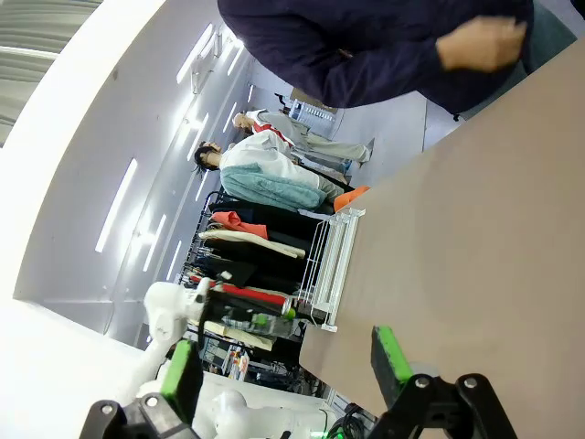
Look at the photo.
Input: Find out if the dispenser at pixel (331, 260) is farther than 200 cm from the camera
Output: nope
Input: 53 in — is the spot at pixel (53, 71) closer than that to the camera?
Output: nope
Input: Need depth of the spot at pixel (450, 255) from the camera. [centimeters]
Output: about 53.4 cm
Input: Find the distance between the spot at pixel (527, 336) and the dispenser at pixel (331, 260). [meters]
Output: about 0.822 m
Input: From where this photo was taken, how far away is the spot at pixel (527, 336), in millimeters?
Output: about 315 mm
